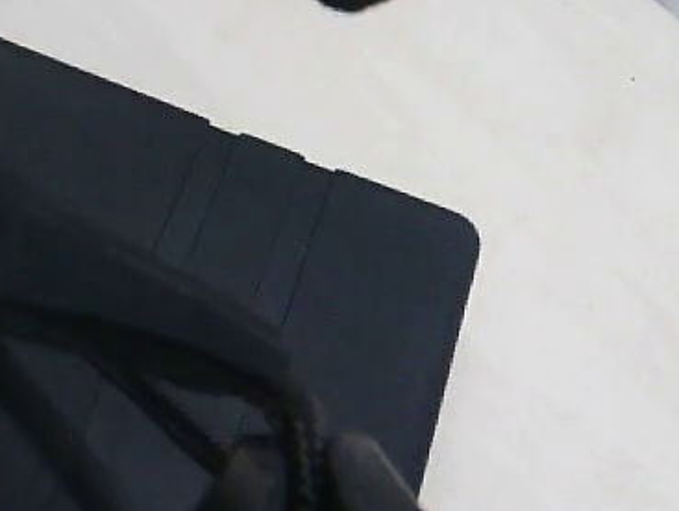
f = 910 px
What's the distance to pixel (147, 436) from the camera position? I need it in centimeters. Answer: 28.7 cm
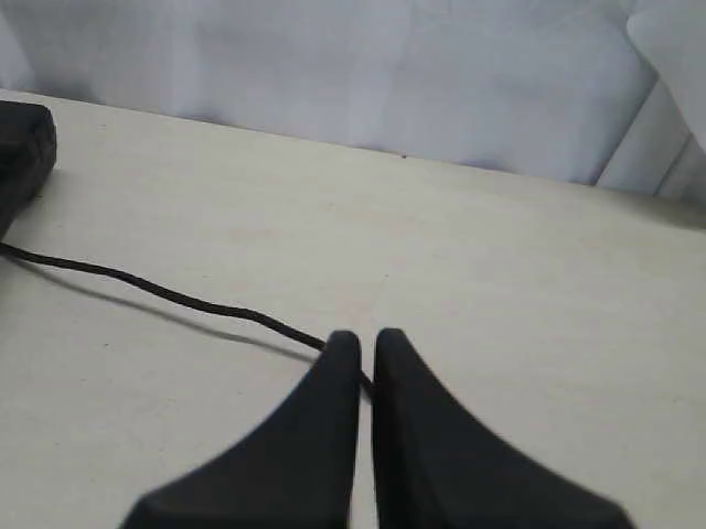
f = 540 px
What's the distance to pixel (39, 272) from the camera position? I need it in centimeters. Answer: 40.9 cm
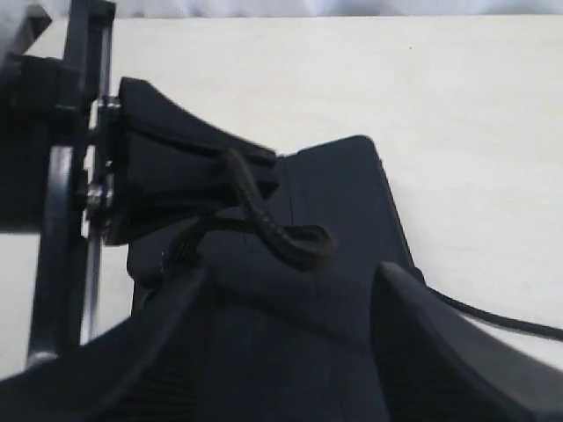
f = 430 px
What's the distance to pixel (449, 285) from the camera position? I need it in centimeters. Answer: 33.3 cm
